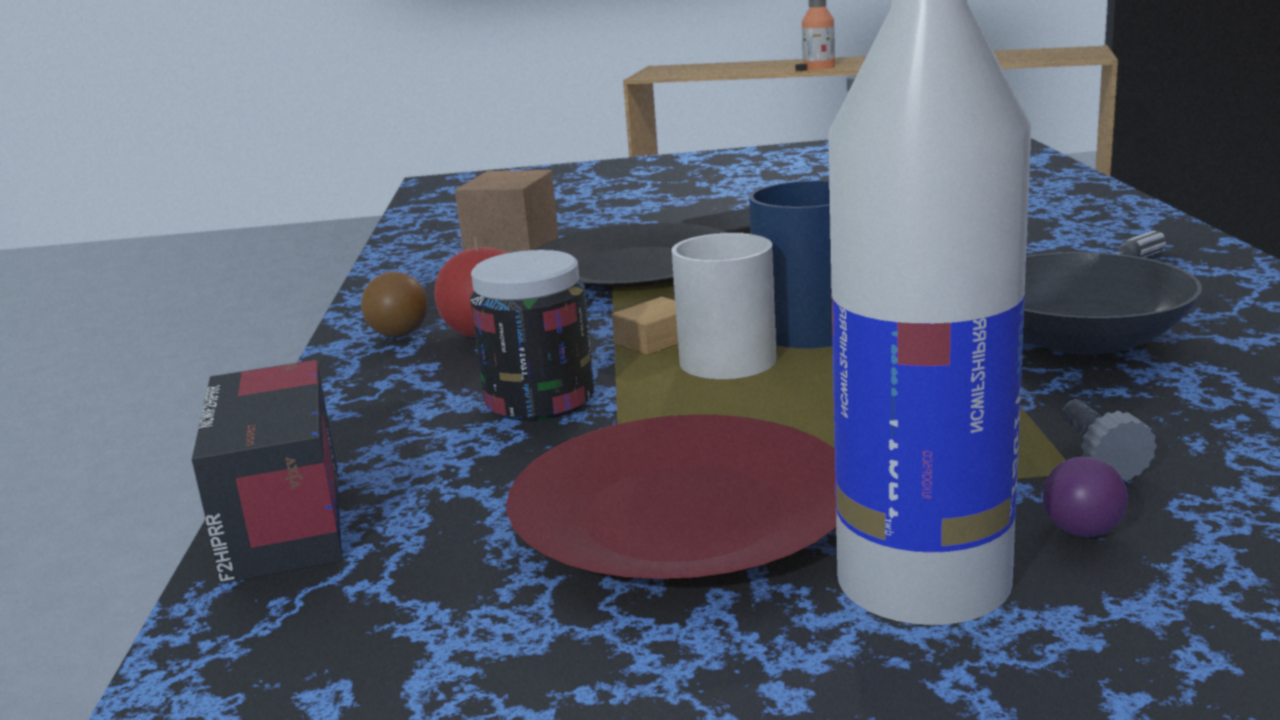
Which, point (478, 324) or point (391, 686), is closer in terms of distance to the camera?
point (391, 686)

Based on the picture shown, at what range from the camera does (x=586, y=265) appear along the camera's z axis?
1179 millimetres

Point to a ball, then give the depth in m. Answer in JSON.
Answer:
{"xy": [1085, 496], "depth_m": 0.617}

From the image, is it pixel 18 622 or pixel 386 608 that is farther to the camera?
pixel 18 622

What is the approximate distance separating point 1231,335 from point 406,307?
65.1 centimetres

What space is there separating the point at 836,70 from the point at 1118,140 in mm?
1053

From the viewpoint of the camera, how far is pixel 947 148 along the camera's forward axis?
49.2 centimetres

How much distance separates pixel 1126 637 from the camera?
0.554m

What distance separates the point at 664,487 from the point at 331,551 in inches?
7.79

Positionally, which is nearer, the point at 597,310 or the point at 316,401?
the point at 316,401

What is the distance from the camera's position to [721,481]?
28.47 inches

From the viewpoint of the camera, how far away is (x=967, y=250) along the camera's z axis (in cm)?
50.9

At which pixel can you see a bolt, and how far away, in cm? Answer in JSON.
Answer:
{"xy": [1113, 438], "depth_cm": 68.3}

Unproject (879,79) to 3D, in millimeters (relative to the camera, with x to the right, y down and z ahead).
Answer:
(102, -120, 508)

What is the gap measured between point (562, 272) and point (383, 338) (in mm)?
281

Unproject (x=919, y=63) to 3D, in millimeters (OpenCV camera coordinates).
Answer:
(117, -124, 498)

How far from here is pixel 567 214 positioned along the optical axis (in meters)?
1.400

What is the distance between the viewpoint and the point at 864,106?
51.2 centimetres

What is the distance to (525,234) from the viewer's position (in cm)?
119.2
